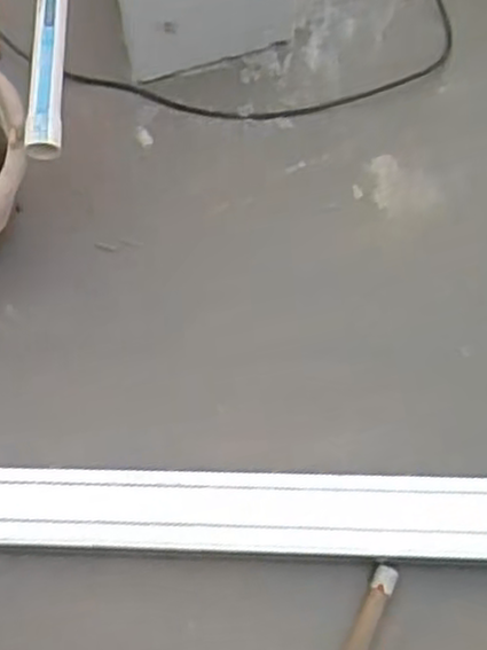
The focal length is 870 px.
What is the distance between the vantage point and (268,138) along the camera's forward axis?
1.05m

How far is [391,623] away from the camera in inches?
33.06

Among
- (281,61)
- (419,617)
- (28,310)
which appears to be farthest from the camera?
(281,61)

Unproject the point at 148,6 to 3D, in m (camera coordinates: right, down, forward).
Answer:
(-0.106, -0.355, 0.944)

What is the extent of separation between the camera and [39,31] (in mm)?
881

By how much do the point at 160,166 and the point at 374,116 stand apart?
0.26 meters

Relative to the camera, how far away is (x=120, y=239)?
100.5 cm

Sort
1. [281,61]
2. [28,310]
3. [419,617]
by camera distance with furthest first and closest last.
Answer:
[281,61], [28,310], [419,617]

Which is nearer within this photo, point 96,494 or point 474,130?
point 96,494

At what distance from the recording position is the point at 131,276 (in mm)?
981

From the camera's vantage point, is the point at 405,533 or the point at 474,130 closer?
the point at 405,533

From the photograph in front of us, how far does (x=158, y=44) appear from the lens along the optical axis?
1003mm

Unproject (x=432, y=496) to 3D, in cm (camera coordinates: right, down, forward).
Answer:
(18.1, 16.4, 85.1)

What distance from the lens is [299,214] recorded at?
101.9cm

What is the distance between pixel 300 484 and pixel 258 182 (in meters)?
0.37

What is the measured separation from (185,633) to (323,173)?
1.741ft

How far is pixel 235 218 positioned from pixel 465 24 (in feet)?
1.25

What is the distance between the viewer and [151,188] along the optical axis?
103.1cm

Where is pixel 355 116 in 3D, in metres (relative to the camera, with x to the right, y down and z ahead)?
(0.136, -0.254, 1.045)

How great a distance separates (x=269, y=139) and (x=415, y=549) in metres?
0.50

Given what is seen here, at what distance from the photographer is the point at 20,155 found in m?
0.85

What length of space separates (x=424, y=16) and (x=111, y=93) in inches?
16.04

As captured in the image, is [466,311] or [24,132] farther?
[466,311]
